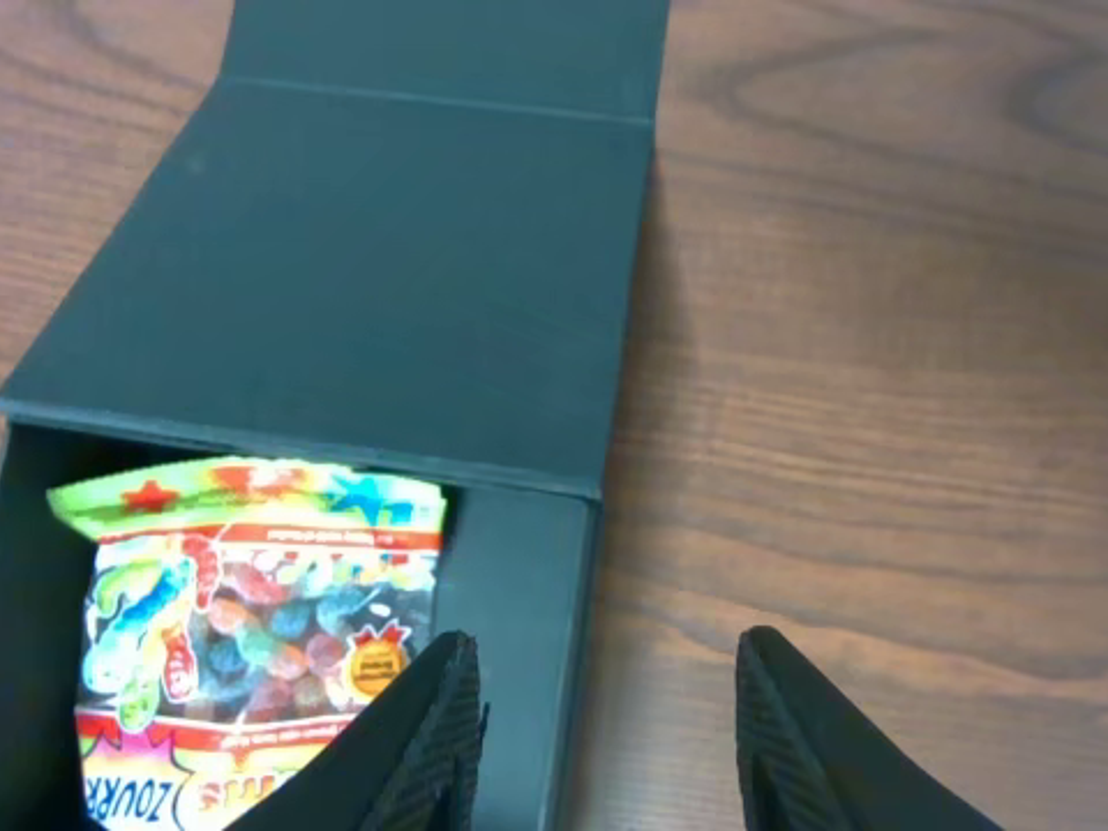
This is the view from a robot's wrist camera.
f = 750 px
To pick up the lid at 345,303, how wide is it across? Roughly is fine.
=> Roughly 0.20 m
